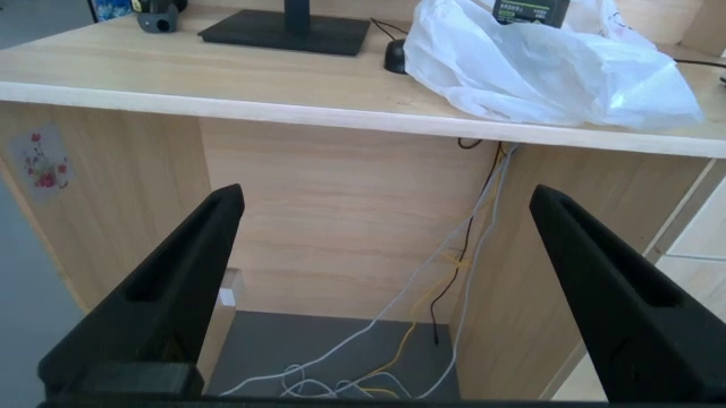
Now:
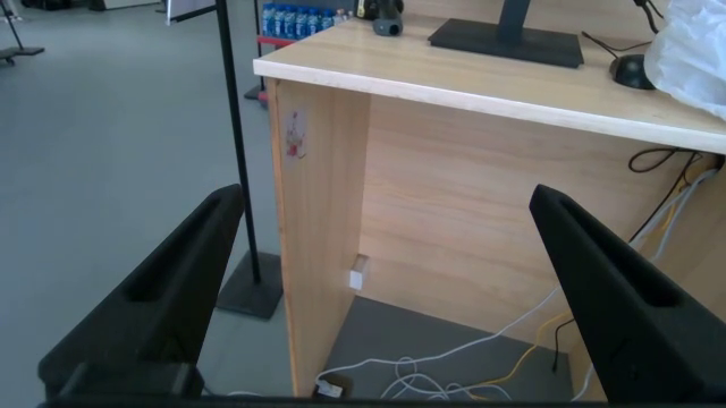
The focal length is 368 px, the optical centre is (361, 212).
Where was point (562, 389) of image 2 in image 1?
[445, 360]
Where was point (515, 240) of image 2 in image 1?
[376, 228]
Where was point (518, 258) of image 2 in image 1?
[383, 245]
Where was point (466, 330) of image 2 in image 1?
[348, 322]
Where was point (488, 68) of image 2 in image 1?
[247, 64]
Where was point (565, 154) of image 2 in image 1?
[399, 139]
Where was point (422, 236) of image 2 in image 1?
[286, 238]
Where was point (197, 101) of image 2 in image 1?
hidden
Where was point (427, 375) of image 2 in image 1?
[315, 379]
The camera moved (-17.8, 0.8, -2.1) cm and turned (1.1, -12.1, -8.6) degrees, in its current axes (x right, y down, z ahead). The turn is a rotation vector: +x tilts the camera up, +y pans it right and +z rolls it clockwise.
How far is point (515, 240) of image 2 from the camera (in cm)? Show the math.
Same point in image 1: (376, 228)
Lens distortion: small
Corrected for the turn = (376, 228) rotated by (-1.1, 12.1, 8.6) degrees = (452, 244)
Disparity in x = 452 - 515 = -63 px
Pixels from centre = 452 - 361 = 91 px
Depth = (focal length × move right - pixels from centre × move ahead) / disparity = (368 × (-17.8) - 91 × (-2.1)) / (-63) = (-6550.4 - (-191.1)) / (-63) = -6359.3 / (-63) = 100.9 cm
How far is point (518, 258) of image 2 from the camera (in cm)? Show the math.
Same point in image 1: (383, 245)
Lens distortion: small
Corrected for the turn = (383, 245) rotated by (-1.1, 12.1, 8.6) degrees = (457, 262)
Disparity in x = 457 - 518 = -61 px
Pixels from centre = 457 - 361 = 96 px
Depth = (focal length × move right - pixels from centre × move ahead) / disparity = (368 × (-17.8) - 96 × (-2.1)) / (-61) = (-6550.4 - (-201.6)) / (-61) = -6348.8 / (-61) = 104.1 cm
